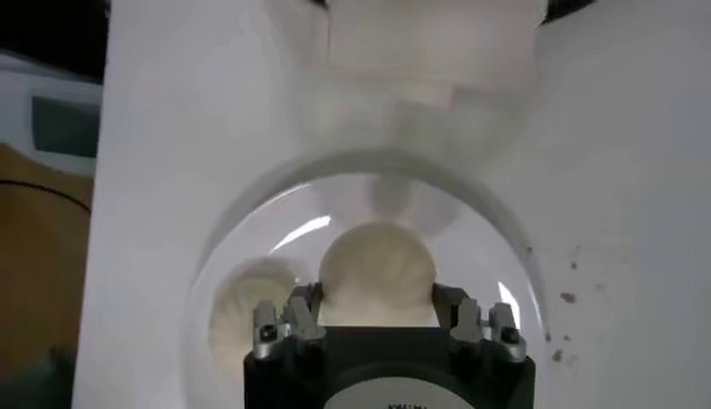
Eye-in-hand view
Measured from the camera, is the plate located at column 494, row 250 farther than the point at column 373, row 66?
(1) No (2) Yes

2

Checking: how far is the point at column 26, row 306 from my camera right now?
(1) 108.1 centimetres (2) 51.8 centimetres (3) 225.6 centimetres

1

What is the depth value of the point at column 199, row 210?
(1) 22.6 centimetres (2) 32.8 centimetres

2

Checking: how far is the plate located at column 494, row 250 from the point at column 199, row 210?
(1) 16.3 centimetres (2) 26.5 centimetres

2

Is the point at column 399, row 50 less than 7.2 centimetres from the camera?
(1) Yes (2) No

2

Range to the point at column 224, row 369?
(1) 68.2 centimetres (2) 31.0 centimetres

2

